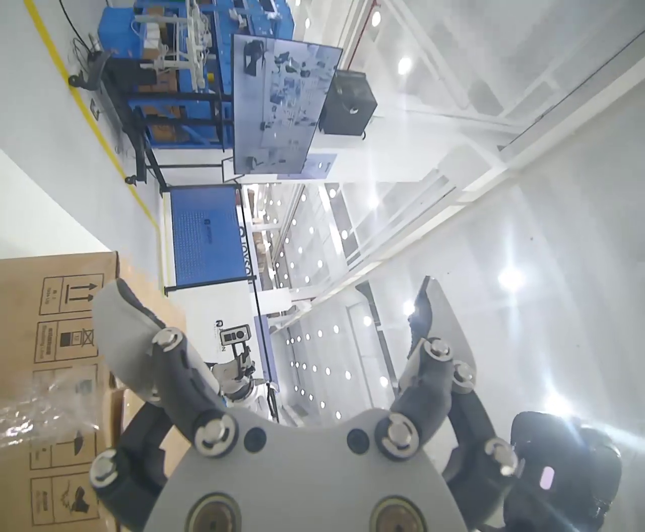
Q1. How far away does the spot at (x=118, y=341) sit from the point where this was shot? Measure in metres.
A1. Roughly 0.075 metres.

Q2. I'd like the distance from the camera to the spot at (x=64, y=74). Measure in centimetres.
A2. Approximately 128.4 centimetres.

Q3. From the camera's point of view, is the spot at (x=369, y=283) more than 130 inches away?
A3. yes

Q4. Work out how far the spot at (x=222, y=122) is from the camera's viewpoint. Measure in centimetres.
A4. Its depth is about 217.9 centimetres.

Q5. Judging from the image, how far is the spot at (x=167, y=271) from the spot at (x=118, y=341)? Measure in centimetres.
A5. Around 349.3 centimetres, point to point.

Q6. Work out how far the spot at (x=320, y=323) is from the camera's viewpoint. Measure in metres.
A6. It's about 7.360 metres away.

